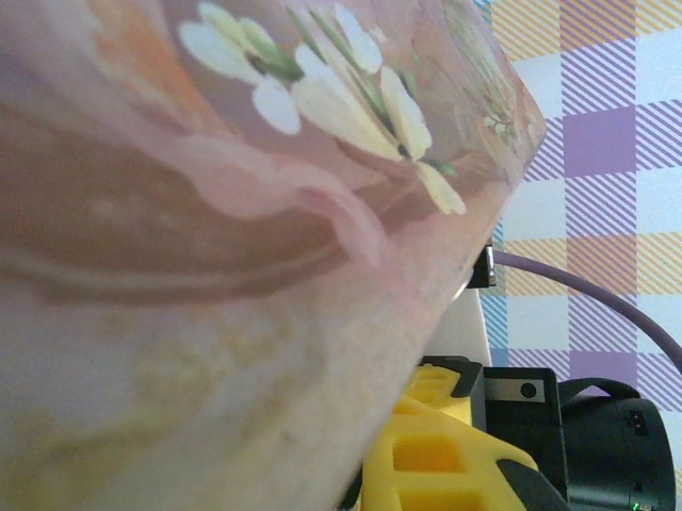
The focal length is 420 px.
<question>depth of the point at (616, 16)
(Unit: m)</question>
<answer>0.556</answer>
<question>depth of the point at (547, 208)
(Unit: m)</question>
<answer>0.623</answer>
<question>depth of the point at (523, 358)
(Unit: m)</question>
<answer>0.668</answer>
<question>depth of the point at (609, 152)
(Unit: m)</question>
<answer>0.583</answer>
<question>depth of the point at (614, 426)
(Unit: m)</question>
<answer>0.206</answer>
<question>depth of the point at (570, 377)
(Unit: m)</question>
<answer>0.645</answer>
